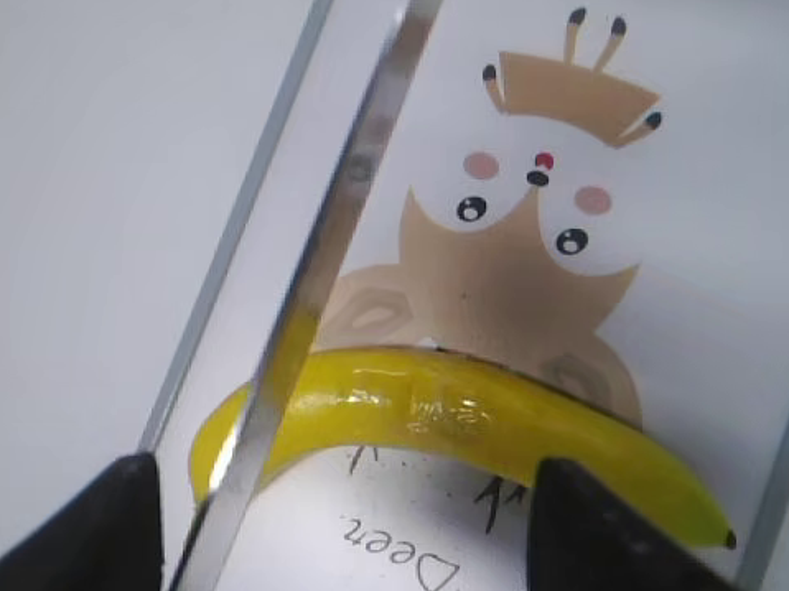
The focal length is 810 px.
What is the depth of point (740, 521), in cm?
28.1
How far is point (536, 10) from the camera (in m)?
0.322
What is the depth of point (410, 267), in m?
0.317
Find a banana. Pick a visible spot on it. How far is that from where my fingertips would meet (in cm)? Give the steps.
Where the fingertips would meet: pixel (345, 540), depth ≈ 12.0 cm
Banana: pixel (457, 420), depth ≈ 27.3 cm
Ahead = object depth - fingertip depth = 27.3 - 12.0 = 15.3 cm
Right of the fingertips ≈ 4.1 cm
Down from the fingertips ≈ 0.5 cm
Straight-line distance = √(ahead² + right² + down²) = √(15.3² + 4.1² + 0.5²) = 15.8 cm
